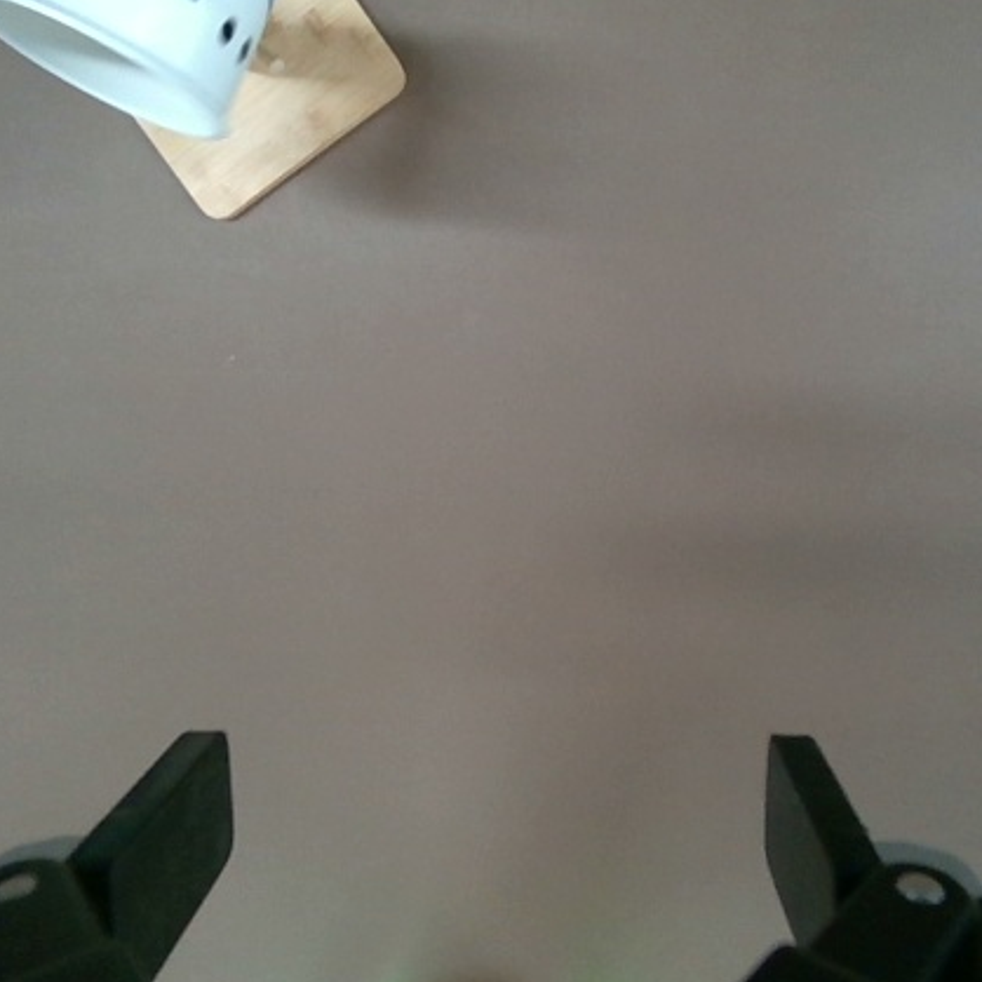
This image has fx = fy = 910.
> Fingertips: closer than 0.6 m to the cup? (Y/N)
Y
